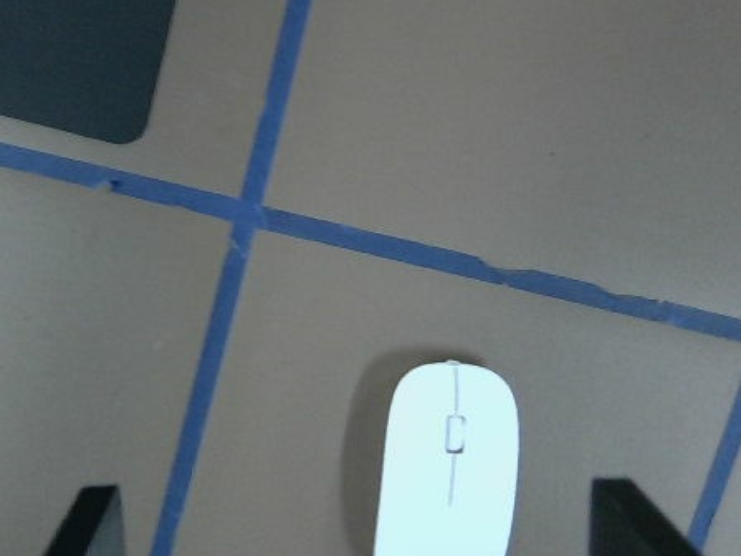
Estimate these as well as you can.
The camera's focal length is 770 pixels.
which way to nudge the arm for the mouse at (449, 479), left or right
(1) right
(2) left
(1)
Would the gripper still be short of the mouse at (449, 479) after advancing 10 inches in the direction it points?
(1) Yes
(2) No
(2)
